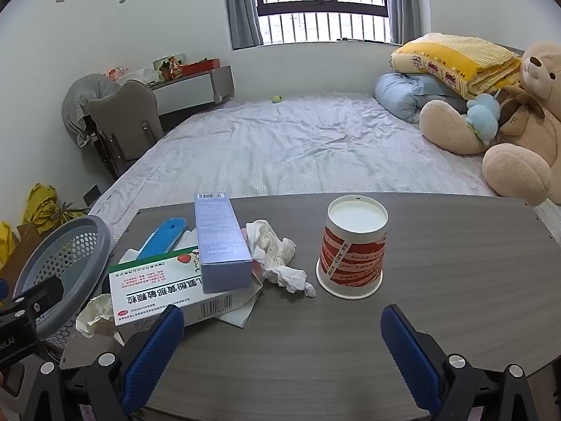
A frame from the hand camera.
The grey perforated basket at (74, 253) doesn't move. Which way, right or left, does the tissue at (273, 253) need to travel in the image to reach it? left
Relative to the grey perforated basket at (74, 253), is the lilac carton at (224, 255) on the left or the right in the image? right
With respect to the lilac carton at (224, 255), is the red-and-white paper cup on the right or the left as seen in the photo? right
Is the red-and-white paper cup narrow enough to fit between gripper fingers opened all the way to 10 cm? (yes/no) yes
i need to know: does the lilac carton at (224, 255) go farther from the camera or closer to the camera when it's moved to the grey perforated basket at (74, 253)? farther
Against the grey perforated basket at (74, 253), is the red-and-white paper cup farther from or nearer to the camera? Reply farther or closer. closer
